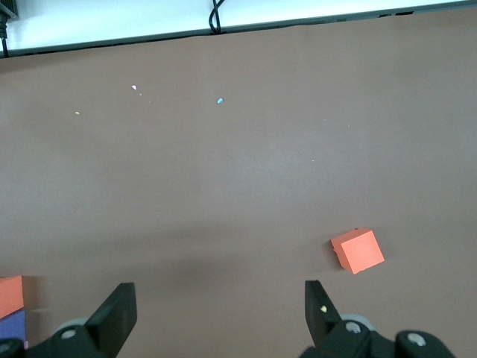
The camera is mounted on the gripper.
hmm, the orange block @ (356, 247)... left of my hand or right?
right
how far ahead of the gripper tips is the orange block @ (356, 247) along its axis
334 millimetres
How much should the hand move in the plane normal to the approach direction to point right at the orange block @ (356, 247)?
220 millimetres to the right, 100 millimetres down
